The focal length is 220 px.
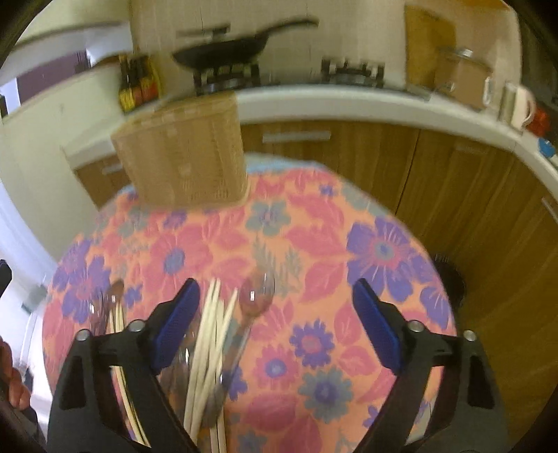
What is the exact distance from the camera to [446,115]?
1.099 feet

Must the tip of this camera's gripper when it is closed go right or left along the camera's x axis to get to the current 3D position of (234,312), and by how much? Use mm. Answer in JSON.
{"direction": "left", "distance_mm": 44}

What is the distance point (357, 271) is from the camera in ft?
0.720

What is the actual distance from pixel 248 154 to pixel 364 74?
0.447 meters

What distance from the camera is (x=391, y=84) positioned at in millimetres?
502

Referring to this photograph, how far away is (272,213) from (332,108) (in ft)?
0.846

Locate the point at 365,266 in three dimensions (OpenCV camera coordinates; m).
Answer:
(0.098, 0.044, 0.222)

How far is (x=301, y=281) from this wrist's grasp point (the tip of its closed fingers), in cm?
9.5

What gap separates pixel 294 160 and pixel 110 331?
47.2cm

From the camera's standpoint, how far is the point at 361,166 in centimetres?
48.5

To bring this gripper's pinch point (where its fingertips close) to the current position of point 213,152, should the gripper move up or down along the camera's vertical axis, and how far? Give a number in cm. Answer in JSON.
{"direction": "up", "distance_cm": 12.6}

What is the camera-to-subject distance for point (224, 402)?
0.450 ft

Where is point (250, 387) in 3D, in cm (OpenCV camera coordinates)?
(-2.4, 14.0, 14.7)

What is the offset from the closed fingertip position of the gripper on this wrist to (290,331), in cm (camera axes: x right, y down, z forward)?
(1.1, 6.1, 5.3)

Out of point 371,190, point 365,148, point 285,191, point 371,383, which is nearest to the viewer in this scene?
point 371,383

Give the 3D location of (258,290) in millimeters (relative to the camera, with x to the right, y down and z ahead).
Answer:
(-20, 66, 214)

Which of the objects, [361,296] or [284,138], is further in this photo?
[284,138]

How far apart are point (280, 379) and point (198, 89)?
0.759m

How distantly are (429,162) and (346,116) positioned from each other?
28.4cm

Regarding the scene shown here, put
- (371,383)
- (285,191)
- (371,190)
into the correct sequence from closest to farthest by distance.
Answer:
(371,383), (285,191), (371,190)

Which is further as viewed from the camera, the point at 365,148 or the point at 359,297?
the point at 365,148

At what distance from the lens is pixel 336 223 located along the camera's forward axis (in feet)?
0.883

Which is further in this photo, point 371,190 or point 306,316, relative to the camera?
point 371,190

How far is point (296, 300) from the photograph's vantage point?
20.4cm

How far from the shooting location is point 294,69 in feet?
2.502

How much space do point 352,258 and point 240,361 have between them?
0.529 feet

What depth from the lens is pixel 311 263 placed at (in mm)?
232
